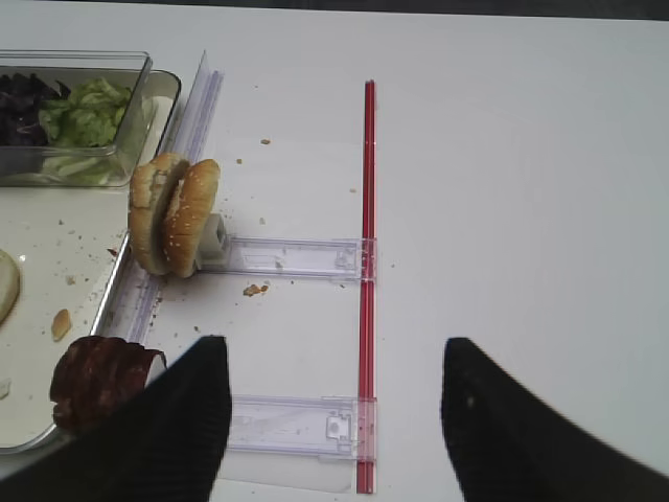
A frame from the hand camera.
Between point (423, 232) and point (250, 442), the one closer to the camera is point (250, 442).
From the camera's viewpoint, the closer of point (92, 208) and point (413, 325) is point (413, 325).
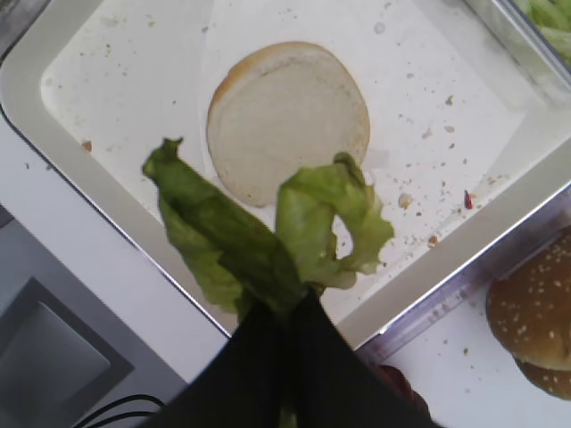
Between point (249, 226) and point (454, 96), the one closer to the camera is point (249, 226).
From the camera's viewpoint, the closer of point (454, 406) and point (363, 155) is point (363, 155).
